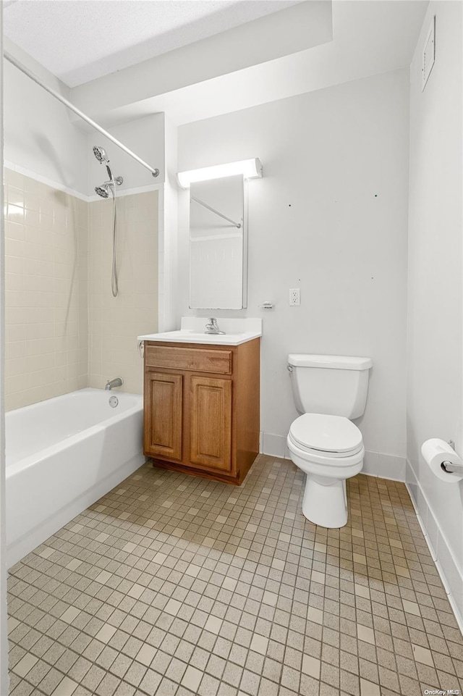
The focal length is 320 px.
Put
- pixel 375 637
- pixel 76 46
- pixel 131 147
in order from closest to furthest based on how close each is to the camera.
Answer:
pixel 375 637
pixel 76 46
pixel 131 147

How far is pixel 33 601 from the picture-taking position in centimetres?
112

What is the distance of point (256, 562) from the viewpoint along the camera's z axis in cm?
131

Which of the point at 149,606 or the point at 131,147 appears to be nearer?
the point at 149,606

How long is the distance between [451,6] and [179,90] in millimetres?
1452

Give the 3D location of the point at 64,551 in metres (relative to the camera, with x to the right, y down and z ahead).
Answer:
(-0.72, 0.87, 1.36)

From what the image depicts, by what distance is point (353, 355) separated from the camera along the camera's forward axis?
6.57 ft

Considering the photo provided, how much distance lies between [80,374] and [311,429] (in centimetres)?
196

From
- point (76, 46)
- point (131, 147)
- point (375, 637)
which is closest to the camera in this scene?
point (375, 637)

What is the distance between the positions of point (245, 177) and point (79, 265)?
4.80 feet

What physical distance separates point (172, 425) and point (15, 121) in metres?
2.15

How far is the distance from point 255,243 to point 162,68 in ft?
4.13

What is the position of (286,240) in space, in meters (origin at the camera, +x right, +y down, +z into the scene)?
(0.37, -0.72, 2.13)

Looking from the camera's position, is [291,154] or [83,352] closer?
[291,154]

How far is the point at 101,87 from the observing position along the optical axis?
2.27m

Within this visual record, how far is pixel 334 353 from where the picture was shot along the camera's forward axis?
6.71ft

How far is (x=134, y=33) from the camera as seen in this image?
192 cm

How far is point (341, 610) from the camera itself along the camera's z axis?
1.10m

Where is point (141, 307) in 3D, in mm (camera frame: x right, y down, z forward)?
(-704, -317, 2482)

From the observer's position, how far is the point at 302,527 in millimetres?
1519

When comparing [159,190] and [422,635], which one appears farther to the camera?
[159,190]

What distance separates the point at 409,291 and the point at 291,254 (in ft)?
2.45

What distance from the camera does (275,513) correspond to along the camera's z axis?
1.62 metres
